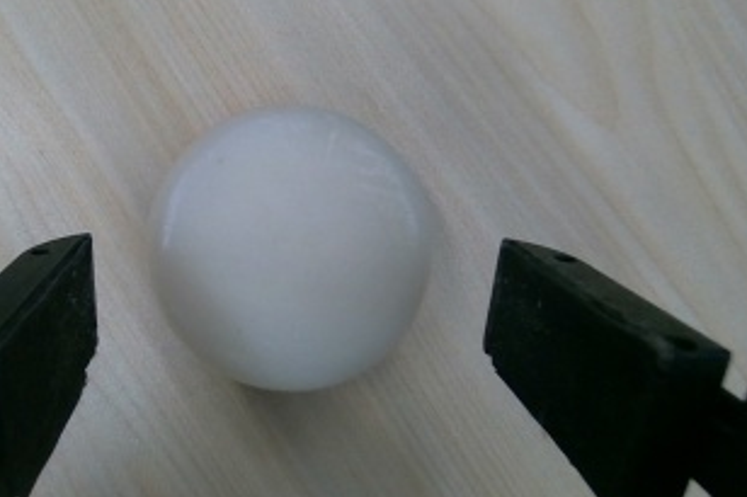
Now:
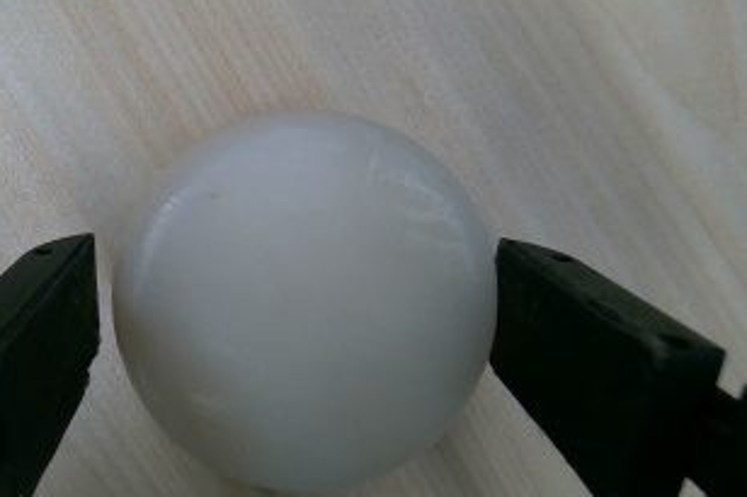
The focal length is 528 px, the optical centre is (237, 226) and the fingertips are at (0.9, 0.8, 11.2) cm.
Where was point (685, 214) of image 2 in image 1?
[590, 191]
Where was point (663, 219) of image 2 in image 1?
[573, 195]
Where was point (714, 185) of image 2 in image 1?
[609, 168]
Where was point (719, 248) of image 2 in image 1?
[620, 217]
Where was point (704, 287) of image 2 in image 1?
[613, 249]
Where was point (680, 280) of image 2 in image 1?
[593, 244]
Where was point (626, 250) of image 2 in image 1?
[547, 220]
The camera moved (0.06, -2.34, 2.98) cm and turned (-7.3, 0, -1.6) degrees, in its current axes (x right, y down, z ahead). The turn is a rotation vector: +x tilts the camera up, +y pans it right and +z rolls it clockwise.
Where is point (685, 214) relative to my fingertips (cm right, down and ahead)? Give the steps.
Match in image 1: (590, 191)
Lens distortion: small
With the camera's turn undone = (590, 191) rotated by (7.3, 0, 1.6) degrees = (597, 133)
Parallax in x = 597 - 685 = -88 px
Pixels from centre = 597 - 237 = 360 px
Depth = (focal length × move right - pixels from centre × move ahead) / parallax = (528 × 0.06 - 360 × 2.98) / (-88) = (31.68 - 1072.8) / (-88) = -1041.12 / (-88) = 11.8 cm
Right of the camera = (x - centre x) × depth / focal length = (685 - 237) × 11.8 / 528 = 10.0 cm
Down from the camera = (y - centre y) × depth / focal length = (214 - 226) × 11.8 / 528 = -0.3 cm
Offset = (right, down, depth) - fingertips = (10.0, -0.3, 11.8) - (0.9, 0.8, 11.2) = (9.1, -1.1, 0.6) cm
Between the fingers? no
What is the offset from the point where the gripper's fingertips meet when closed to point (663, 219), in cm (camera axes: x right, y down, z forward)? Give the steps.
Match in image 1: (573, 195)
Lens distortion: small
With the camera's turn undone = (573, 195) rotated by (7.3, 0, 1.6) degrees = (580, 136)
Parallax in x = 580 - 663 = -83 px
Pixels from centre = 580 - 237 = 343 px
Depth = (focal length × move right - pixels from centre × move ahead) / parallax = (528 × 0.06 - 343 × 2.98) / (-83) = (31.68 - 1022.14) / (-83) = -990.46 / (-83) = 11.9 cm
Right of the camera = (x - centre x) × depth / focal length = (663 - 237) × 11.9 / 528 = 9.6 cm
Down from the camera = (y - centre y) × depth / focal length = (219 - 226) × 11.9 / 528 = -0.2 cm
Offset = (right, down, depth) - fingertips = (9.6, -0.2, 11.9) - (0.9, 0.8, 11.2) = (8.7, -1.0, 0.7) cm
Between the fingers? no
